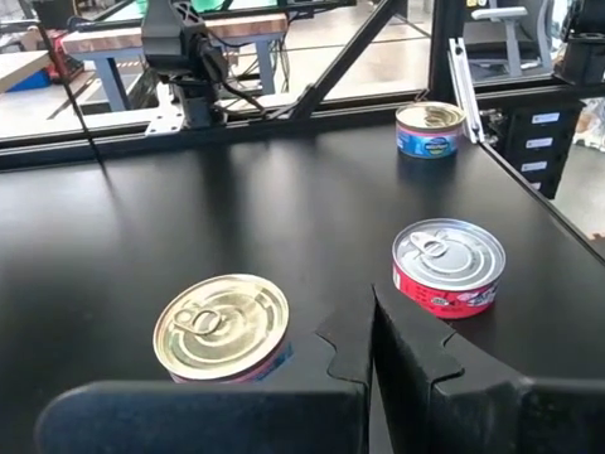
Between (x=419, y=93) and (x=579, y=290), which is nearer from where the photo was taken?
(x=579, y=290)

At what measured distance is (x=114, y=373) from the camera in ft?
0.961

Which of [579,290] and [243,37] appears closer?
[579,290]

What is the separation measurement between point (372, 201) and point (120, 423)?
41.0 centimetres

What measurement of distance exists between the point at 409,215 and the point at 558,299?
0.156 meters

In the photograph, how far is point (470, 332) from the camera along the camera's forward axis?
0.282 m

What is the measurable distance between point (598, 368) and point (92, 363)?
0.346 m

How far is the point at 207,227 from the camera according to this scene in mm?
426

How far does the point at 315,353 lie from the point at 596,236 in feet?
6.181

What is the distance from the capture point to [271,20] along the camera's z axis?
150.2 centimetres

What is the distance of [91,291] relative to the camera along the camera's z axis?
36.7 centimetres

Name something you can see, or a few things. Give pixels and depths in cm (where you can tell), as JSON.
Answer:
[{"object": "red silver-topped tin", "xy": [449, 264], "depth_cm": 30.1}, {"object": "gold-topped tin", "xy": [222, 325]}]

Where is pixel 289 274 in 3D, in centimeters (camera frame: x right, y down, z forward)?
(-1.1, 4.1, 35.5)

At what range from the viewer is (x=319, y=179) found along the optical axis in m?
0.479

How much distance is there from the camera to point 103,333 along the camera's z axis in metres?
0.325

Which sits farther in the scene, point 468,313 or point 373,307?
point 468,313

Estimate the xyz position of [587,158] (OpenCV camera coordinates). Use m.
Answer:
(1.519, -0.367, 2.036)

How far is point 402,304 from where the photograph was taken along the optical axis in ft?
0.283
